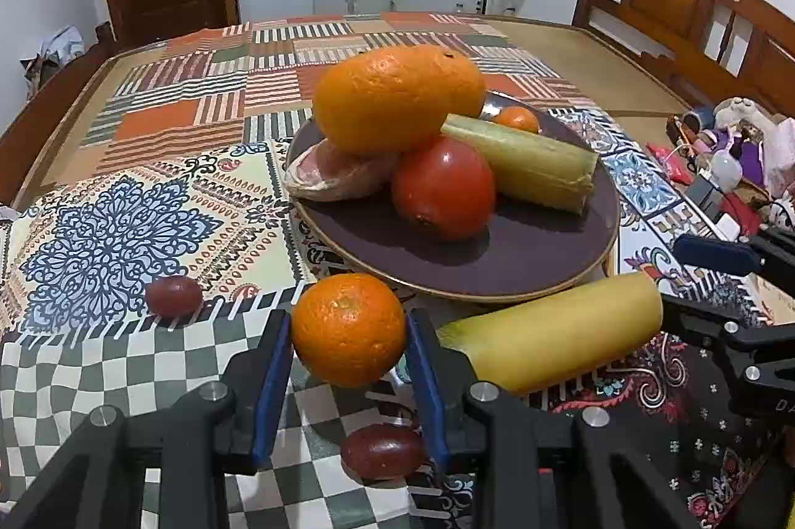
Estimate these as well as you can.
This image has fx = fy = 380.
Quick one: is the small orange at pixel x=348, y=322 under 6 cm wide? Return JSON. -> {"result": true}
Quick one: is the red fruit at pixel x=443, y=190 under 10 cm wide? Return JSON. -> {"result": true}
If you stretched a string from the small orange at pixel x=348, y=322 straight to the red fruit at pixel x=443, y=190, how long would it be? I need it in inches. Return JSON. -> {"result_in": 3.0}
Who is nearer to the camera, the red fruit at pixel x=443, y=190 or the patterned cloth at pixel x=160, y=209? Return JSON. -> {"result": "red fruit"}
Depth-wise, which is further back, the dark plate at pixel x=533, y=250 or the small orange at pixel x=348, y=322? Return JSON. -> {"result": "dark plate"}
